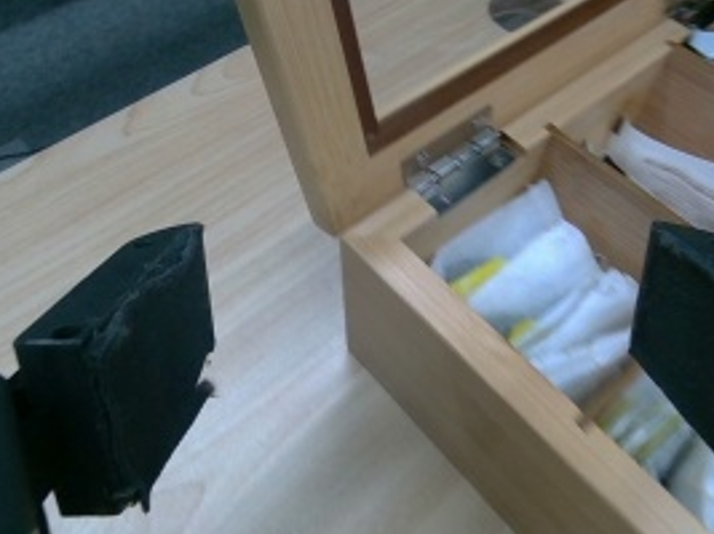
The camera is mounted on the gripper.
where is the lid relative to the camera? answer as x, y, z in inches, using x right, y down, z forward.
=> (1.7, -5.3, 13.1)
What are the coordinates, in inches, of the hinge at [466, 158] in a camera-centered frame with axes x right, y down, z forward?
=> (1.0, -1.4, 7.1)
